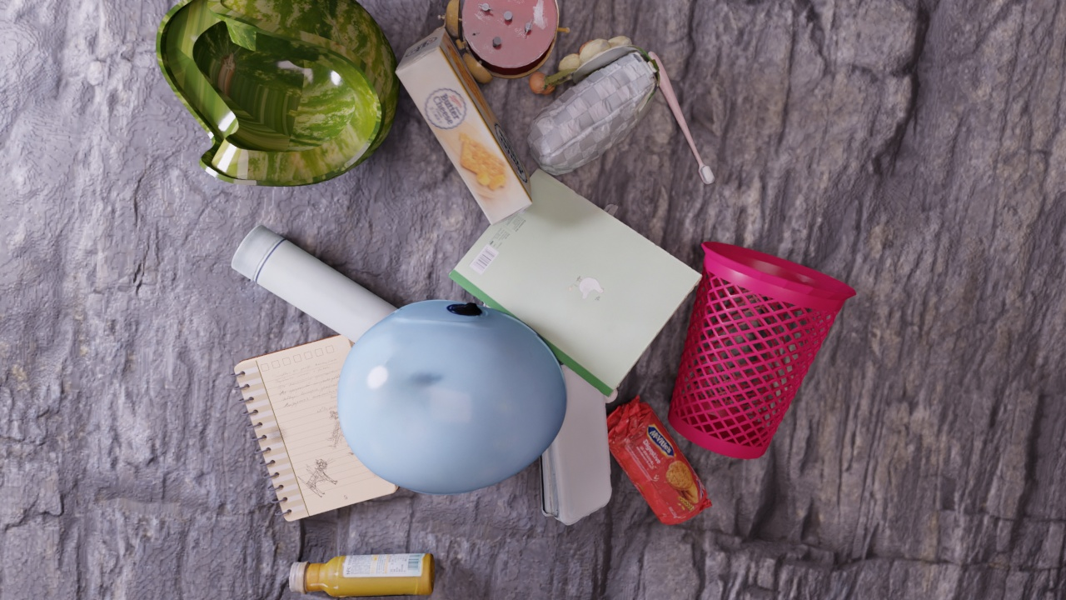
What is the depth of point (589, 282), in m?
0.911
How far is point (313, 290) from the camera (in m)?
0.923
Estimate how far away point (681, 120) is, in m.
0.953
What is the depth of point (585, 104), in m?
0.856
